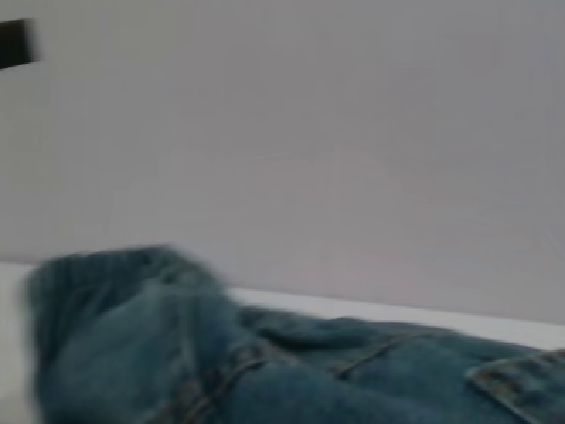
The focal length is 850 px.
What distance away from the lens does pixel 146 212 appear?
2.034 feet

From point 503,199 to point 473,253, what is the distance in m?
0.039

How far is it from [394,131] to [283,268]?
0.132 metres

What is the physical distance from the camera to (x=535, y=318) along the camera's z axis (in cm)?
46.0

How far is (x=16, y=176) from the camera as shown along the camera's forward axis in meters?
0.693

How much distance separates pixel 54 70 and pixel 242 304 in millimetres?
239

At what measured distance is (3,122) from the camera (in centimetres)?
68.6

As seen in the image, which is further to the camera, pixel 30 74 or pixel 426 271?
pixel 30 74

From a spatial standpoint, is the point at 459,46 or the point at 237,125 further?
the point at 237,125

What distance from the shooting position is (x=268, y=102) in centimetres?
52.7

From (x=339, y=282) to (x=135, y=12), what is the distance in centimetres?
22.6

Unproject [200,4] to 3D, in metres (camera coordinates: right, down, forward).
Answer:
(-0.052, -0.131, 0.543)

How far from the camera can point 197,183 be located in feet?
1.914

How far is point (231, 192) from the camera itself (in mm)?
567

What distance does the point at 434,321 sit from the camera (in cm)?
47.9

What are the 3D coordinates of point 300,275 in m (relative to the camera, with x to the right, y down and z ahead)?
(0.012, 0.041, 0.552)

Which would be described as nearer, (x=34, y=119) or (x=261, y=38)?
(x=261, y=38)
